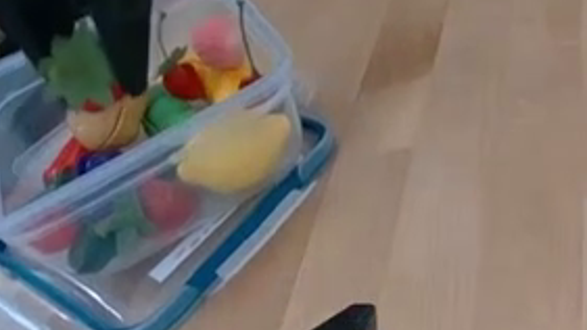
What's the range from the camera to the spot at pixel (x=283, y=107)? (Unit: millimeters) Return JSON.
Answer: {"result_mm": 353}
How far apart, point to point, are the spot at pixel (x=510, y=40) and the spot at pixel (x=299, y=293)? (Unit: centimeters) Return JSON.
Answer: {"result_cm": 21.0}
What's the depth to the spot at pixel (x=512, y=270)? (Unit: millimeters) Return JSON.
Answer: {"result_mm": 287}
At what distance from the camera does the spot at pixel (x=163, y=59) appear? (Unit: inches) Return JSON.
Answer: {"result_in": 17.9}
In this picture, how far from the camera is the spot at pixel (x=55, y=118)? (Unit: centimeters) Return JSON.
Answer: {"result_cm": 47.8}
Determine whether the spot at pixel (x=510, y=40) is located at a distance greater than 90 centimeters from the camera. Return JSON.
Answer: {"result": false}
